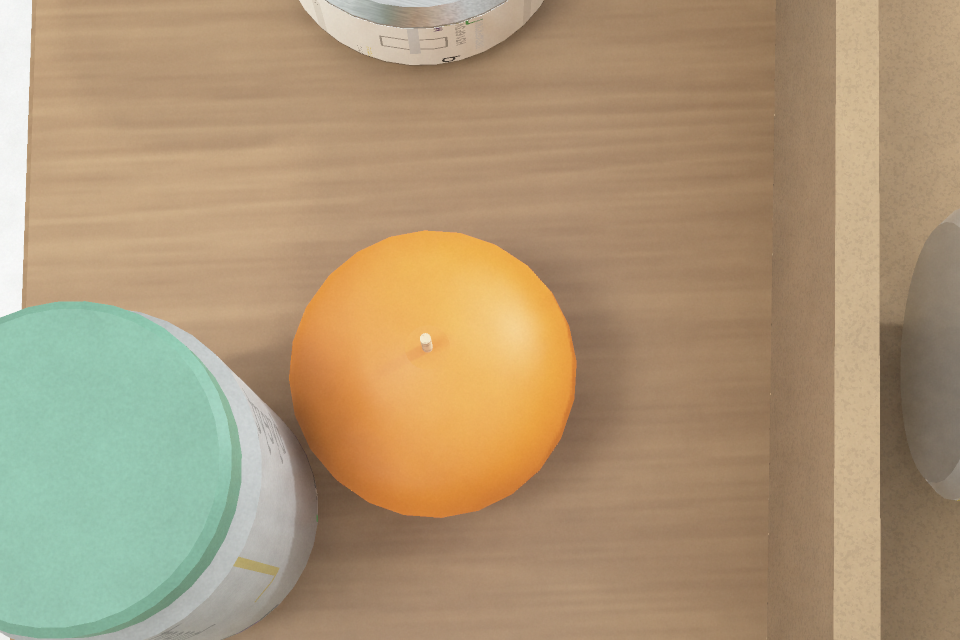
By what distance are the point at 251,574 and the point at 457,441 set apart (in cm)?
5.6

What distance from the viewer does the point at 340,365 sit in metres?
0.327

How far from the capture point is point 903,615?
372mm

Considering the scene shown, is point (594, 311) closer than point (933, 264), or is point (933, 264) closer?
point (933, 264)

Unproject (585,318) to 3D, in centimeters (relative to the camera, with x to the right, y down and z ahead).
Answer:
(3.0, 0.0, 39.3)

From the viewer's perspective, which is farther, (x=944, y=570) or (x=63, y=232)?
(x=63, y=232)

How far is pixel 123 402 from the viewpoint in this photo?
0.876 feet

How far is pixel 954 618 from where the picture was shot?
1.218 ft

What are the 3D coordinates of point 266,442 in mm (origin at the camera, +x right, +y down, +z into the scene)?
(-46, 26, 296)

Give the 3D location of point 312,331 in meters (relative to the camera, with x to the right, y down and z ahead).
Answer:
(-0.041, 0.003, 0.336)

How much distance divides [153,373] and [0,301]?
107.0 centimetres

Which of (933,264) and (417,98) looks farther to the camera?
(417,98)

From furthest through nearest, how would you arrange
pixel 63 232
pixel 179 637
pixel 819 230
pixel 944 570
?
pixel 63 232
pixel 944 570
pixel 819 230
pixel 179 637

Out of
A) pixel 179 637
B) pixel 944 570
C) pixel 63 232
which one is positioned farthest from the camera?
pixel 63 232

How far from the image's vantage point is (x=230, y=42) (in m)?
0.413

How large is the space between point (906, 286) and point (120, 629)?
237 mm

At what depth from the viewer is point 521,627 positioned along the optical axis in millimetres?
375

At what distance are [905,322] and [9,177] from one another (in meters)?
1.081

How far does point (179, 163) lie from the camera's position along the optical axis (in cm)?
40.4

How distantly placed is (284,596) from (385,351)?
0.086 metres

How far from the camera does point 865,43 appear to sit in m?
0.330

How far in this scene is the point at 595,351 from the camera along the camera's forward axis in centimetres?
39.1

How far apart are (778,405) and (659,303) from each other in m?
0.045
